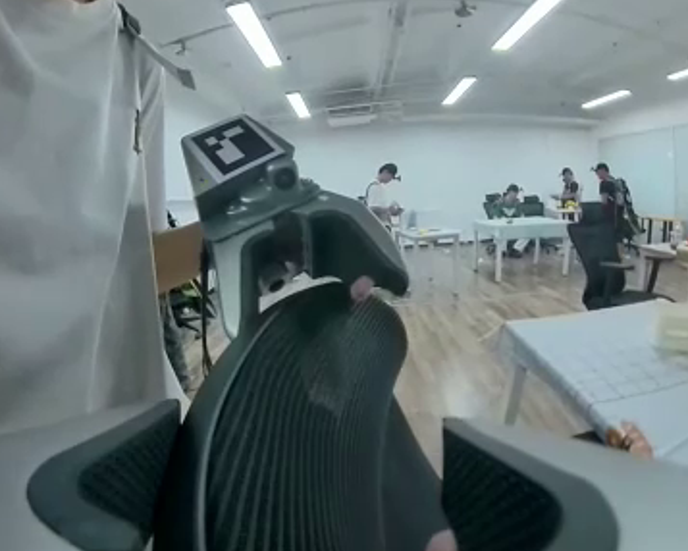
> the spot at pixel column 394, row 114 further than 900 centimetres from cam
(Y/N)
N
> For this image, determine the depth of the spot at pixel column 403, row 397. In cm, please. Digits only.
174.5
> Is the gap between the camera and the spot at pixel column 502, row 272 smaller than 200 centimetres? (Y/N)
N
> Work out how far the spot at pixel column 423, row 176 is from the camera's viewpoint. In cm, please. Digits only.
565.2
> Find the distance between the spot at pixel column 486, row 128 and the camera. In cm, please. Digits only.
541.2
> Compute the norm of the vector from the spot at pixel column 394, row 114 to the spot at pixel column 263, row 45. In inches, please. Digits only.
143.0
